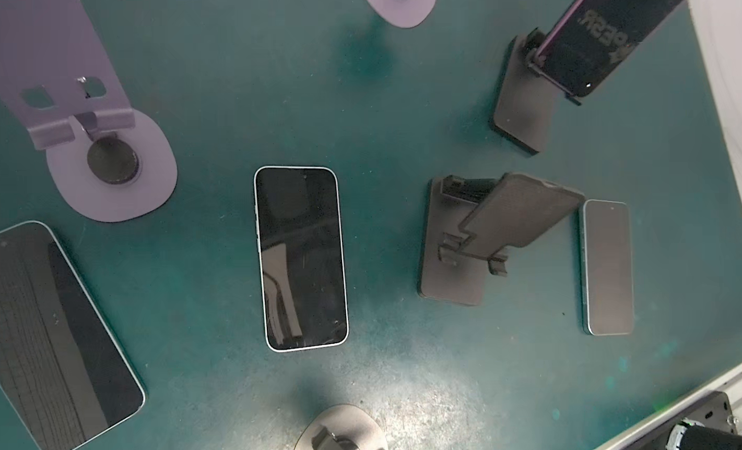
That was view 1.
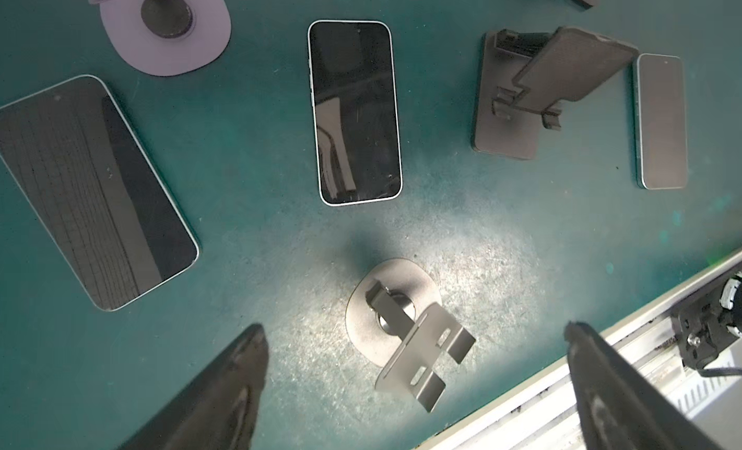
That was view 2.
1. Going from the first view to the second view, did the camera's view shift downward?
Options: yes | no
yes
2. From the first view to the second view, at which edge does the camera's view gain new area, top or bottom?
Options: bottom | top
bottom
